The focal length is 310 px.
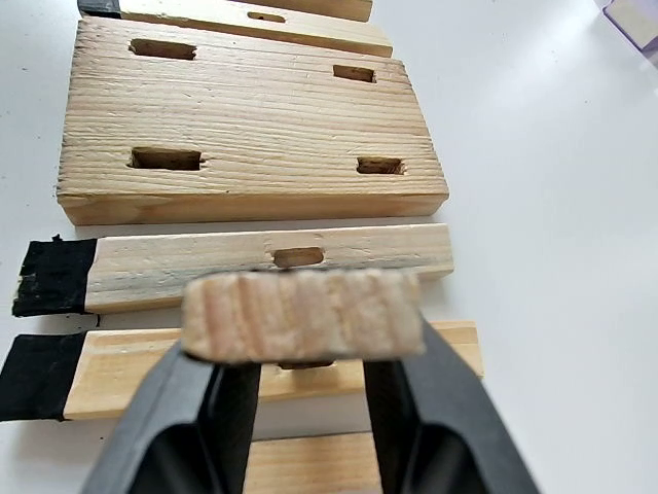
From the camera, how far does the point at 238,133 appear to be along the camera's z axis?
0.576ft

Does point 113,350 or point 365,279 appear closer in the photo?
point 365,279

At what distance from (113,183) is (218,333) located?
127mm

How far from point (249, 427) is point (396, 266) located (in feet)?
0.38

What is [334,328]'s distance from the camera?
0.192ft

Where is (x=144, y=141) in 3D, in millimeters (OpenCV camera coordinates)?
(-91, -63, 159)

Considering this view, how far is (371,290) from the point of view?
0.198 feet

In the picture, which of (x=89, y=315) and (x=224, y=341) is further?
(x=89, y=315)

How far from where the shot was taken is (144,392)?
0.06m

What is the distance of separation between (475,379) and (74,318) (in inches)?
6.43

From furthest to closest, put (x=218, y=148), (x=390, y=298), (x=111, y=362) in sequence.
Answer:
(x=218, y=148) → (x=111, y=362) → (x=390, y=298)

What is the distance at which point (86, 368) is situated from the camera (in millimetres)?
120

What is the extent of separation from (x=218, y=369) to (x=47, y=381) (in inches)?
3.87

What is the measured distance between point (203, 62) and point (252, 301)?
190mm

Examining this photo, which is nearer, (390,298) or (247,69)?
(390,298)

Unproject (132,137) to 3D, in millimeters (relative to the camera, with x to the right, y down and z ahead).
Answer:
(-96, -64, 158)

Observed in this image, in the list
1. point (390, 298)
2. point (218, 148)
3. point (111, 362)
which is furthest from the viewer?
point (218, 148)

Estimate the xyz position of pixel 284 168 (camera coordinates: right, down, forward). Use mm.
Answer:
(-22, -54, 176)

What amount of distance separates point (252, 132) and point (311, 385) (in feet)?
0.46

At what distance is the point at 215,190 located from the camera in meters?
0.16

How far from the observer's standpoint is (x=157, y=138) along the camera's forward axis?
0.16 meters

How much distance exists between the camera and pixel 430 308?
0.19 metres

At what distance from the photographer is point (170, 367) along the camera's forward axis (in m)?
0.07
